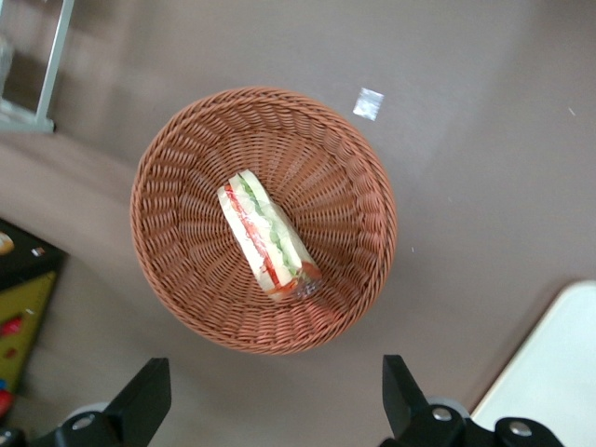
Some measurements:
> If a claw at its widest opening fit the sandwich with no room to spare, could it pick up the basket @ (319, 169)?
no
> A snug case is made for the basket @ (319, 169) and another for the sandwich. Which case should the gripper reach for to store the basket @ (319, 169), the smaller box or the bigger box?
the bigger box
